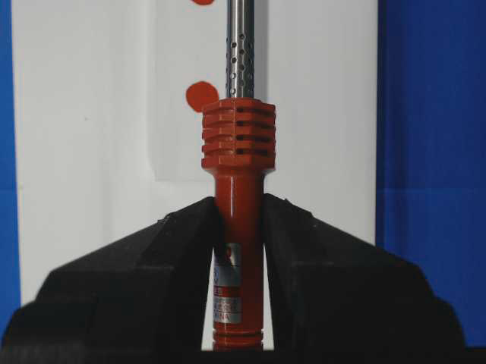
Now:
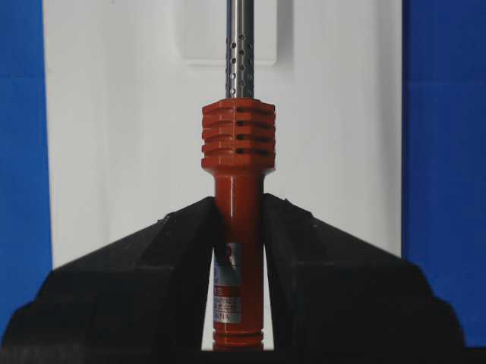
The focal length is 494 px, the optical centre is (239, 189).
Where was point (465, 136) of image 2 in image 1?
[440, 242]
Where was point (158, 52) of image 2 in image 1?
[131, 167]
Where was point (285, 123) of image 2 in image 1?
hidden
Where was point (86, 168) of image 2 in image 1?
hidden
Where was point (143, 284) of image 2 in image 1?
on the gripper
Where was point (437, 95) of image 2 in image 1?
[413, 202]
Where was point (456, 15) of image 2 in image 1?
[433, 123]
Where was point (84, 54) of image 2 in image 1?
[57, 170]
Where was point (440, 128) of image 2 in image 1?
[415, 235]
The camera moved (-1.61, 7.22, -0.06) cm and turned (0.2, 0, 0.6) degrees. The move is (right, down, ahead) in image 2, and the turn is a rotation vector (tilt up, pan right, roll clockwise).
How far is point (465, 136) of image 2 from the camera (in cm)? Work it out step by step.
Match in image 1: (440, 242)
Lens distortion: small
Corrected for the turn = (440, 242) rotated by (-0.2, 0, -0.6) degrees = (441, 242)
Shift in y = 242 − 136 = 106 px
Pixels from centre = 242 − 189 = 53 px
Depth = (focal length × move down − pixels from centre × move ahead) / shift = (494 × 7.22 − 53 × (-0.06)) / 106 = (3566.68 − (-3.18)) / 106 = 3569.86 / 106 = 33.7 cm
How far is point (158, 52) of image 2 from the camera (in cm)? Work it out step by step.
Match in image 1: (131, 167)
Lens distortion: small
Corrected for the turn = (131, 167) rotated by (-0.2, 0, -0.6) degrees = (131, 170)
Shift in y = 170 − 52 = 118 px
Pixels from centre = 170 − 189 = -19 px
Depth = (focal length × move down − pixels from centre × move ahead) / shift = (494 × 7.22 − (-19) × (-0.06)) / 118 = (3566.68 − 1.14) / 118 = 3565.54 / 118 = 30.2 cm
